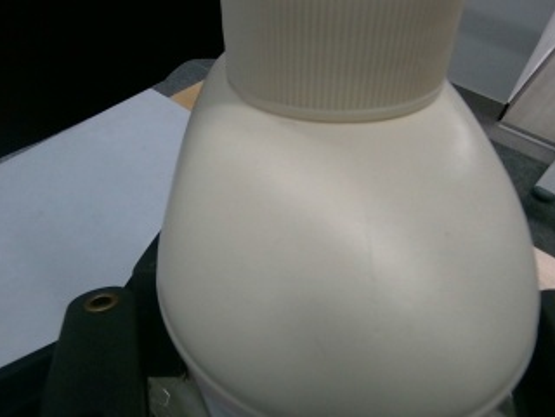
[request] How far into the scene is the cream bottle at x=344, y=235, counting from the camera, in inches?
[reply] 2.4 inches
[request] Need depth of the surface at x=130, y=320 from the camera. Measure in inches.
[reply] 2.8 inches
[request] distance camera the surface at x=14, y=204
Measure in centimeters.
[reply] 32.7 centimeters
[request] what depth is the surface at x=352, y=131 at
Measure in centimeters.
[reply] 6.7 centimeters
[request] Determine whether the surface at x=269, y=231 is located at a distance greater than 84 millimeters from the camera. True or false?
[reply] false
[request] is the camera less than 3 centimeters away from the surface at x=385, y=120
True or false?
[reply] false
